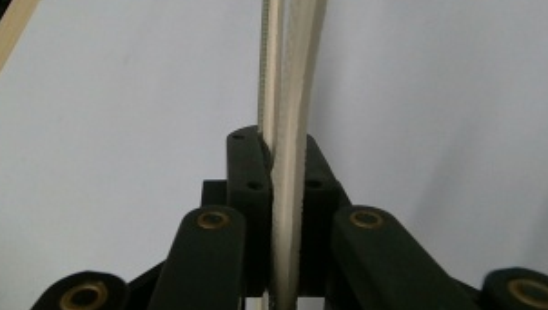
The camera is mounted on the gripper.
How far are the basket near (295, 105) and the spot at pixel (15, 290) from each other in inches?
not in the image
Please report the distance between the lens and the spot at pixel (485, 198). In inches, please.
5.7
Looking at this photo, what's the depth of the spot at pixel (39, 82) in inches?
11.3
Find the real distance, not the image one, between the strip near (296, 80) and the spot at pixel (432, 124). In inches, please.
4.1
